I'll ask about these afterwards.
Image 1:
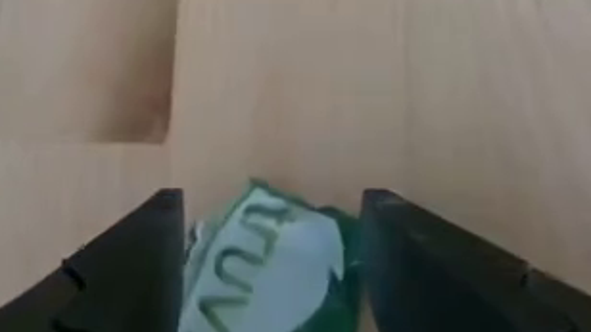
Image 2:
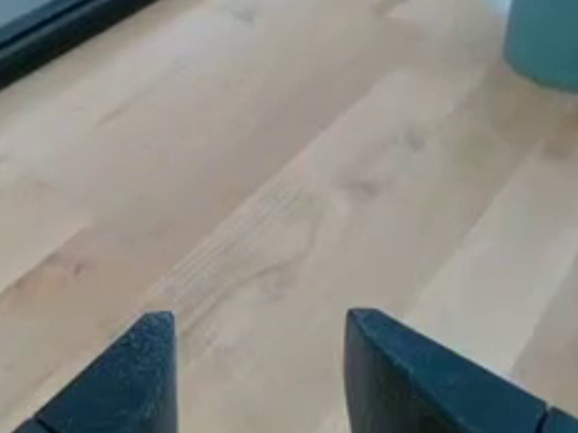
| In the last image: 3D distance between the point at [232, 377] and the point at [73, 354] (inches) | 2.5 |
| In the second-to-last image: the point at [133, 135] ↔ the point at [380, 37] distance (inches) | 2.2 |
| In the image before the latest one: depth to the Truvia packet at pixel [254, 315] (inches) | 4.7 |
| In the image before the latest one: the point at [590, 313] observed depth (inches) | 2.7 |
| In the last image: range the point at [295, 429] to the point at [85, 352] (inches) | 3.5 |
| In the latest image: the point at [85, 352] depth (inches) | 12.6 |
